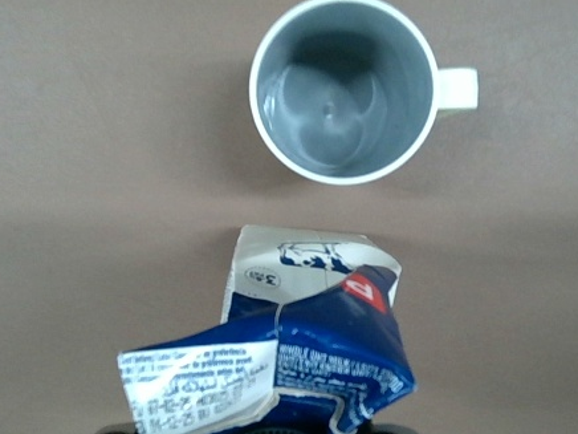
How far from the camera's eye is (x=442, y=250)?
0.33 metres

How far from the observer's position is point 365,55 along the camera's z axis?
28.7 cm

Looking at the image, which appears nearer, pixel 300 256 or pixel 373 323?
pixel 373 323

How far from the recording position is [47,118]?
1.040 ft

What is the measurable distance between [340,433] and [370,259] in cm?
6.9

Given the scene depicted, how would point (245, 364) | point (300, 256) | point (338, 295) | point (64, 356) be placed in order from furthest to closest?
point (64, 356)
point (300, 256)
point (338, 295)
point (245, 364)

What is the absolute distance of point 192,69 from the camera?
1.024ft

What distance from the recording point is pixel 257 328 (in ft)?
0.36

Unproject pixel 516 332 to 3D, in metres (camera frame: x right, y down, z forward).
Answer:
(0.150, 0.076, 0.331)

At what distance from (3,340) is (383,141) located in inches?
10.76

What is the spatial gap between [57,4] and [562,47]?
0.998 ft

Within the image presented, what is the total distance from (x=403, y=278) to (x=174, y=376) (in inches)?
9.54

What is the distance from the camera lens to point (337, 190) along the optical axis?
320mm

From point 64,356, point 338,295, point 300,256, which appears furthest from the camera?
point 64,356

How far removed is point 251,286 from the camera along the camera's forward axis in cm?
15.0

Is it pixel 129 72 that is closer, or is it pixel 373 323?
pixel 373 323

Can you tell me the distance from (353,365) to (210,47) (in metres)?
0.25

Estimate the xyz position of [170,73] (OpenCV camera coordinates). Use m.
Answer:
(-0.071, -0.086, 0.313)

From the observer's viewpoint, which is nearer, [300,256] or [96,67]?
[300,256]

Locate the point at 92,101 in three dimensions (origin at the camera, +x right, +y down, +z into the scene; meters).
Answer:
(-0.119, -0.070, 0.315)

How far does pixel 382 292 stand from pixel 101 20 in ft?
0.83

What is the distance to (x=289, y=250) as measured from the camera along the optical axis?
171 mm

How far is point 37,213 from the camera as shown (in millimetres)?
324
